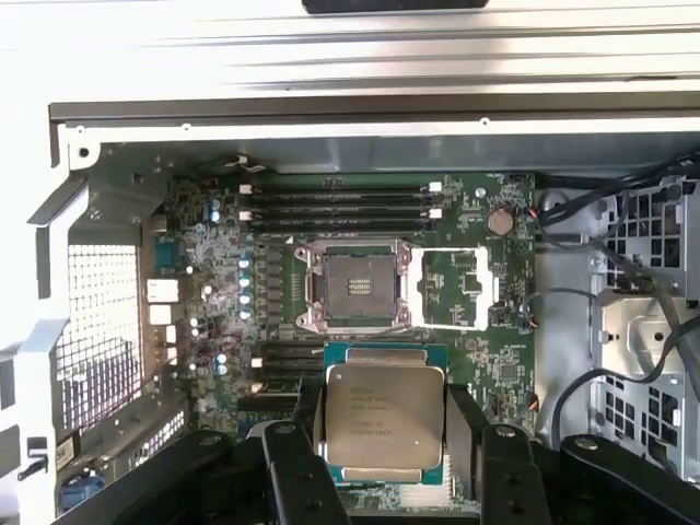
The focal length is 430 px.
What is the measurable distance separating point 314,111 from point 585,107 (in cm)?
12.5

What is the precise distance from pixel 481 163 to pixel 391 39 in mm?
135

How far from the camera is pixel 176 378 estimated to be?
35.3 centimetres

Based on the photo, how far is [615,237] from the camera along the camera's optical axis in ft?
1.14

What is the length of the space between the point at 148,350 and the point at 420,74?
31.0cm

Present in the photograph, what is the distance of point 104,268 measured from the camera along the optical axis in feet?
0.91

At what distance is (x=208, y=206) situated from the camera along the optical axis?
1.146 ft

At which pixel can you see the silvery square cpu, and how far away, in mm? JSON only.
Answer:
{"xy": [385, 416], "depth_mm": 159}

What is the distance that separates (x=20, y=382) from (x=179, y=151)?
153 millimetres

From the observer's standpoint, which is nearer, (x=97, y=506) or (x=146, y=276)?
(x=97, y=506)

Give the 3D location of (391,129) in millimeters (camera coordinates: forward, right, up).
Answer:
(200, 19, 64)

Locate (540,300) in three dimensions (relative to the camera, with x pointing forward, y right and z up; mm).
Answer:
(369, 163, -28)

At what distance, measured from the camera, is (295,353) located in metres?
0.35

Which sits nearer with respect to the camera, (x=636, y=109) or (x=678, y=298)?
(x=636, y=109)

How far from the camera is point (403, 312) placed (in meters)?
0.35

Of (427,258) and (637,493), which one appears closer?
(637,493)

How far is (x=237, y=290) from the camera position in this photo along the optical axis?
35.2 centimetres

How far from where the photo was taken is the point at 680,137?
0.26 meters
